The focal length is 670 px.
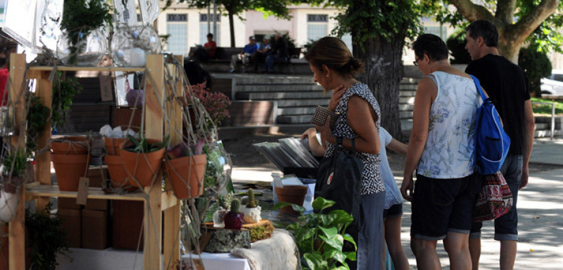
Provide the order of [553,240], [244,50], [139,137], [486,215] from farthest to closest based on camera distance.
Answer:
[244,50] → [553,240] → [486,215] → [139,137]

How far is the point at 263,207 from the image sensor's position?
414 cm

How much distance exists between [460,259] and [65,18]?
11426 mm

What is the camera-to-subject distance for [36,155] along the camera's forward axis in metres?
3.02

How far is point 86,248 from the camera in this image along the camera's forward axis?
3184 mm

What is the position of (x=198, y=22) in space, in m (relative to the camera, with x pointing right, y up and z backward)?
(-5.20, 7.04, -41.91)

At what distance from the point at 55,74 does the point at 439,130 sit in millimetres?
2065

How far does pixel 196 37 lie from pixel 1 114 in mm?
39691

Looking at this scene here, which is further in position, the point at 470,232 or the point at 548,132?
the point at 548,132

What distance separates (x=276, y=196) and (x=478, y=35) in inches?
64.8

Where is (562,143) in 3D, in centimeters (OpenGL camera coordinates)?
(606, -18, -1445)

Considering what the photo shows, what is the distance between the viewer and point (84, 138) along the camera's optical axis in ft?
9.63

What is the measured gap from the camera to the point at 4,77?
17.1 ft

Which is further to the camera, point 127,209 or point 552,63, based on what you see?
point 552,63

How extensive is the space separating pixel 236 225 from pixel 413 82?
1646cm

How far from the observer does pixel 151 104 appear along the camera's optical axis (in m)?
2.72

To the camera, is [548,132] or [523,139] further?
[548,132]

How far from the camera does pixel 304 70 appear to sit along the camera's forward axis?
22.0m

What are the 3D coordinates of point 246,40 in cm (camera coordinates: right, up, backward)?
(-223, 597, -4212)

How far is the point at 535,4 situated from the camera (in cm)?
1366

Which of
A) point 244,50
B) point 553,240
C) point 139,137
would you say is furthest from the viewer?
point 244,50

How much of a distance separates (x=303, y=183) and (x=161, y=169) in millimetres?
1702

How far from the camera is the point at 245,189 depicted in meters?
4.93
